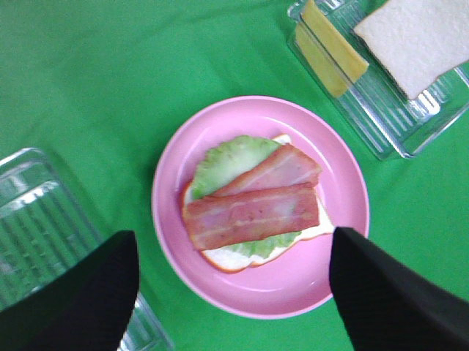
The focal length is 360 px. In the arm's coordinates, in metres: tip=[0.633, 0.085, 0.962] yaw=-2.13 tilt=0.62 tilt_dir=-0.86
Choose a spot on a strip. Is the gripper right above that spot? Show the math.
Strip: at (256, 215)
Spot straight below the gripper: (177, 246)
Gap right in the picture ≈ 0.069 m
Gap up in the picture ≈ 0.029 m
Picture right, in the arm's axes = (cos(yaw), sin(yaw)) = (cos(-2.13), sin(-2.13)) = (-0.531, -0.848)
Picture up, in the arm's axes = (-sin(yaw), cos(yaw)) = (0.848, -0.531)
Move = gap right × picture right + gap up × picture up = 0.069 × (-0.531, -0.848) + 0.029 × (0.848, -0.531) = (-0.012, -0.074) m
Target = tip + move = (0.633, 0.085) + (-0.012, -0.074) = (0.621, 0.011) m
Length of the move = √((-0.012)² + (-0.074)²) = 0.075 m
Lined up (within 0.02 m)? 0.075 ≥ 0.02, so no
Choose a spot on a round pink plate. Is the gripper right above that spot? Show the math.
Round pink plate: at (283, 288)
Spot straight below the gripper: (177, 246)
Gap right in the picture ≈ 0.103 m
Gap up in the picture ≈ -0.037 m
Picture right, in the arm's axes = (cos(yaw), sin(yaw)) = (cos(-2.13), sin(-2.13)) = (-0.531, -0.848)
Picture up, in the arm's axes = (-sin(yaw), cos(yaw)) = (0.848, -0.531)
Move = gap right × picture right + gap up × picture up = 0.103 × (-0.531, -0.848) + (-0.037) × (0.848, -0.531) = (-0.086, -0.068) m
Target = tip + move = (0.633, 0.085) + (-0.086, -0.068) = (0.547, 0.017) m
Length of the move = √((-0.086)² + (-0.068)²) = 0.110 m
Lined up (within 0.02 m)? 0.110 ≥ 0.02, so no
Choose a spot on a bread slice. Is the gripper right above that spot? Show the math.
Bread slice: at (418, 38)
Spot straight below the gripper: (177, 246)
Gap right in the picture ≈ 0.248 m
Gap up in the picture ≈ 0.227 m
Picture right, in the arm's axes = (cos(yaw), sin(yaw)) = (cos(-2.13), sin(-2.13)) = (-0.531, -0.848)
Picture up, in the arm's axes = (-sin(yaw), cos(yaw)) = (0.848, -0.531)
Move = gap right × picture right + gap up × picture up = 0.248 × (-0.531, -0.848) + 0.227 × (0.848, -0.531) = (0.061, -0.331) m
Target = tip + move = (0.633, 0.085) + (0.061, -0.331) = (0.694, -0.246) m
Length of the move = √(0.061² + (-0.331)²) = 0.337 m
Lined up (within 0.02 m)? 0.337 ≥ 0.02, so no
